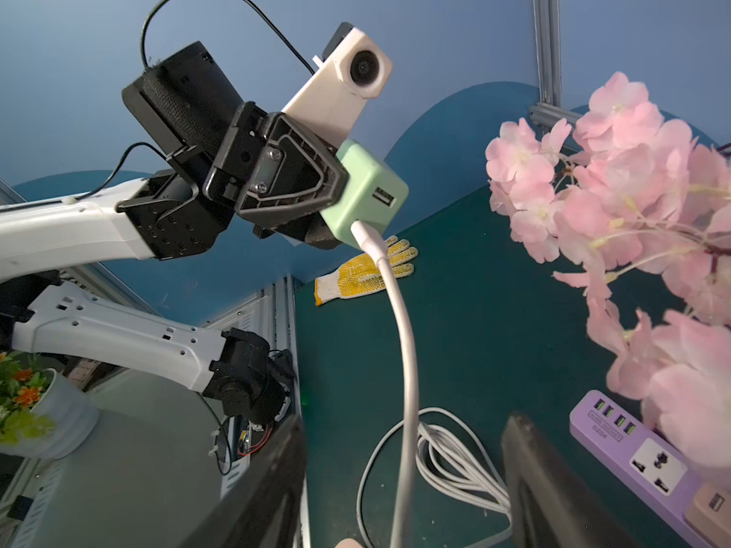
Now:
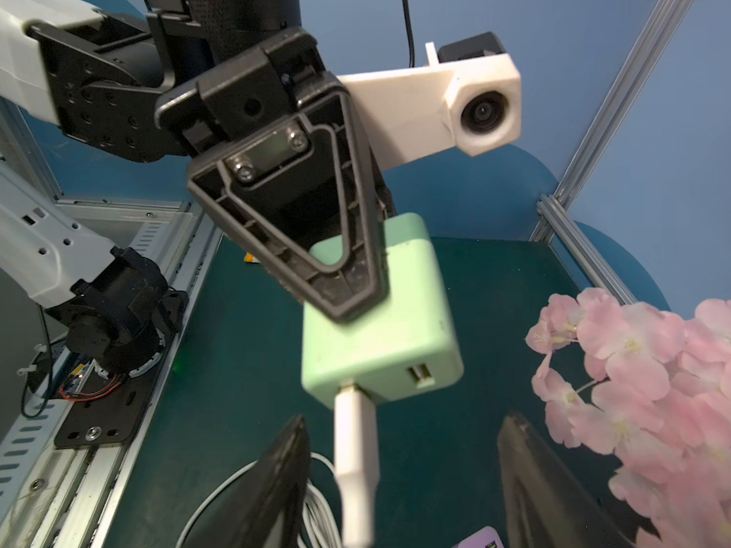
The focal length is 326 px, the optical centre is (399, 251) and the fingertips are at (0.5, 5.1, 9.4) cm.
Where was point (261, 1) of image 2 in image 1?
[219, 110]
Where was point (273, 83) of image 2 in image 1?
[248, 138]
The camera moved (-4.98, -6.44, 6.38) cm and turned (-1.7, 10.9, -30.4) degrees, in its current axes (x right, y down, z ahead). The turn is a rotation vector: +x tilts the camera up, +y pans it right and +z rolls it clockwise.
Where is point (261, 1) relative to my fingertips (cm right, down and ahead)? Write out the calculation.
Same point in image 1: (219, 110)
Lens distortion: small, but non-square pixels can throw off triangulation
Depth by eye ≈ 15.2 cm
Right of the camera ≈ -6.5 cm
Down from the camera ≈ -10.9 cm
Offset = (right, down, depth) − fingertips = (-6.5, -10.9, 15.2) − (0.5, 5.1, 9.4) = (-7.0, -16.0, 5.8) cm
Between the fingers? no
